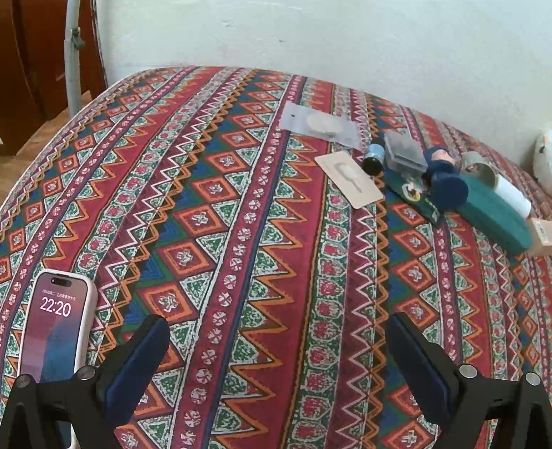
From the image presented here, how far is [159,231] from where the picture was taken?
0.220 meters

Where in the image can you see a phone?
(54, 324)

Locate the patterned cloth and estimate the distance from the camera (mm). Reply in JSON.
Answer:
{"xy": [244, 217], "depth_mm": 240}

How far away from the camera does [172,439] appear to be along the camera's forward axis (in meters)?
0.126

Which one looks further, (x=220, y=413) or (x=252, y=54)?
(x=252, y=54)

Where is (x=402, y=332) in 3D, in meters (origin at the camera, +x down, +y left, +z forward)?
(0.036, -0.043, 0.077)

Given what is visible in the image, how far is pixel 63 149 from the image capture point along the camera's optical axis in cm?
27.2

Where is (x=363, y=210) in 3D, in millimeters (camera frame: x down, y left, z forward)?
(-15, -90, 264)

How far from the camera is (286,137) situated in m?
0.314

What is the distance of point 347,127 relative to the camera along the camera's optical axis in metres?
0.345

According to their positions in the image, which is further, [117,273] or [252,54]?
[252,54]

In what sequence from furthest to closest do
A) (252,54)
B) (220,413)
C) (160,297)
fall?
(252,54) → (160,297) → (220,413)

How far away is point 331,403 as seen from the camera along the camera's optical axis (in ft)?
0.513

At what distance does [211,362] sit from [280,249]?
109 mm

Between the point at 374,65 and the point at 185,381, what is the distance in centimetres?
59.6

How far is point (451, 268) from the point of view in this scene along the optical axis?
0.236 metres

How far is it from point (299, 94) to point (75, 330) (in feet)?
1.404

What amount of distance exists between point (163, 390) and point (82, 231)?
16.7 cm

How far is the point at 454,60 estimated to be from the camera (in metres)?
0.380
